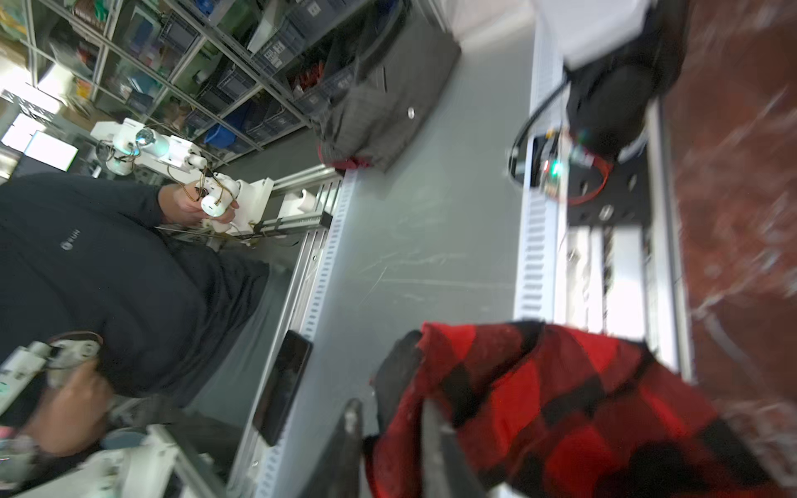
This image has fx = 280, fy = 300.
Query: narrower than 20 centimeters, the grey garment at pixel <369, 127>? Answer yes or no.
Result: Yes
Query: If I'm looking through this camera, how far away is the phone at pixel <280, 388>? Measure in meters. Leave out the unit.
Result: 0.486
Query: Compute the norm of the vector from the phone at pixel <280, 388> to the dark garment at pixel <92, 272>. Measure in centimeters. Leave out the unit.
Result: 52.6
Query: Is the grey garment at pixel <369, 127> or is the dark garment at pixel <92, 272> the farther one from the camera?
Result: dark garment
